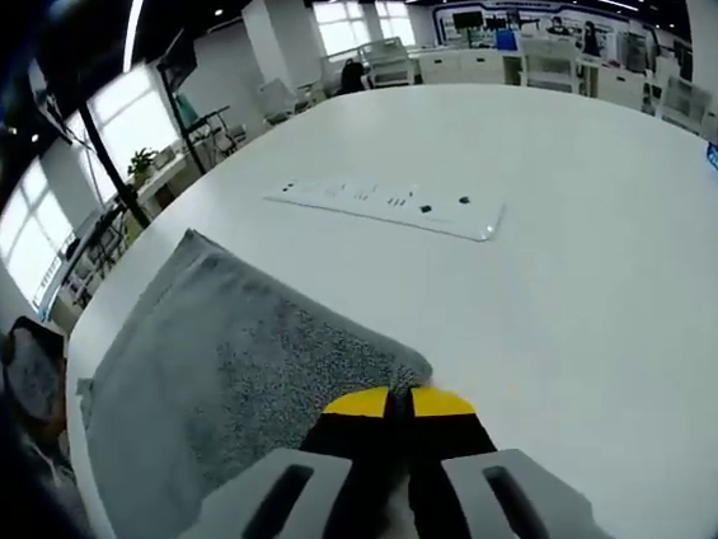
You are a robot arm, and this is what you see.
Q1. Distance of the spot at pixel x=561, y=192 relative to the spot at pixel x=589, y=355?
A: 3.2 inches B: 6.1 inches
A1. B

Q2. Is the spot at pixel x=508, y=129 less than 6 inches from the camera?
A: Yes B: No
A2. B

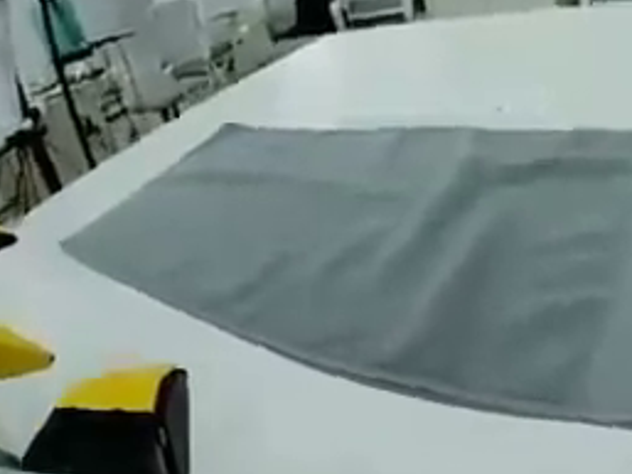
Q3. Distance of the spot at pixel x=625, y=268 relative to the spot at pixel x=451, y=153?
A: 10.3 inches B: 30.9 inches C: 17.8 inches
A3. A

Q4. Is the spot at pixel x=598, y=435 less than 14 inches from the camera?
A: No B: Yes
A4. B

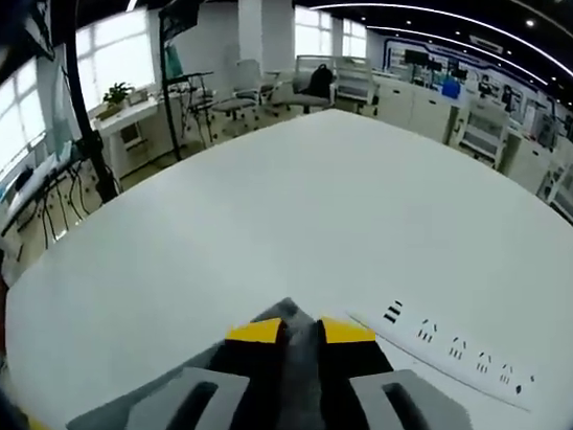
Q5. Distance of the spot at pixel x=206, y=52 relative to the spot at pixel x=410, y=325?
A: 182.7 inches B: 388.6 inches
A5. A

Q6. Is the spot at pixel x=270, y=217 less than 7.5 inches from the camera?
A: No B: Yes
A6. A

